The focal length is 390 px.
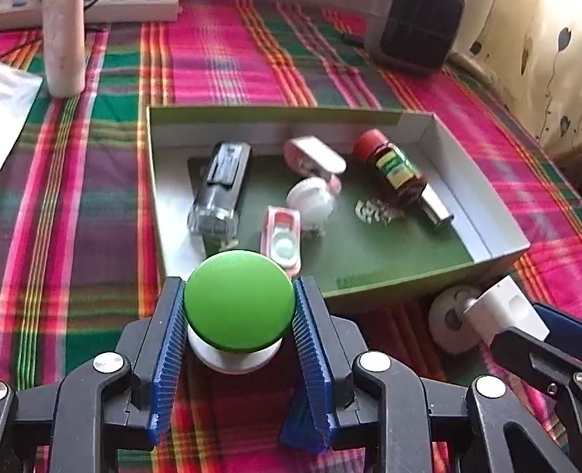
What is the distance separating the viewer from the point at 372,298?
7.65 inches

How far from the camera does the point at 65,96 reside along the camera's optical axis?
0.26 meters

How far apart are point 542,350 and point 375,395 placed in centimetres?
10.7

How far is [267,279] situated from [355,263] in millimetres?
128

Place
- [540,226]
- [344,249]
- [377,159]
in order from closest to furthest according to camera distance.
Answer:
1. [344,249]
2. [377,159]
3. [540,226]

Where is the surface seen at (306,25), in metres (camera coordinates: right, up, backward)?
(0.029, 0.286, -0.479)

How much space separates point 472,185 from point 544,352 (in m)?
0.18

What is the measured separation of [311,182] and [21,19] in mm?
381

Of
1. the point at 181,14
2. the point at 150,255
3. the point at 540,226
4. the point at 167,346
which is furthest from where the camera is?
the point at 181,14

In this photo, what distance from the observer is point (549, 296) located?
0.887ft

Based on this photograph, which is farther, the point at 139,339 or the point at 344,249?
the point at 344,249

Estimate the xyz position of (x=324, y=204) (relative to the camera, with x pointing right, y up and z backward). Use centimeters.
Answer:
(2.0, 1.9, -22.9)

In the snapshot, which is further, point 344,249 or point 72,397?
point 344,249

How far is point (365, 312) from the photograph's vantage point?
211 mm

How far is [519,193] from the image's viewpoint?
350 millimetres

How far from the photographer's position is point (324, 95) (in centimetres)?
35.8

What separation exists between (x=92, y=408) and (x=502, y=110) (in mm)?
579

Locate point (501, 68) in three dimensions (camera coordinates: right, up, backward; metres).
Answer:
(0.399, 0.287, -0.596)

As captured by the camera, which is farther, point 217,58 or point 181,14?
point 181,14

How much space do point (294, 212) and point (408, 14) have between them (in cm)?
33.2

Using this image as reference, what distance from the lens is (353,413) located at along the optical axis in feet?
0.25

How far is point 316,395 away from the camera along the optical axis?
0.278 feet

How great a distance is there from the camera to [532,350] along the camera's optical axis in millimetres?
141
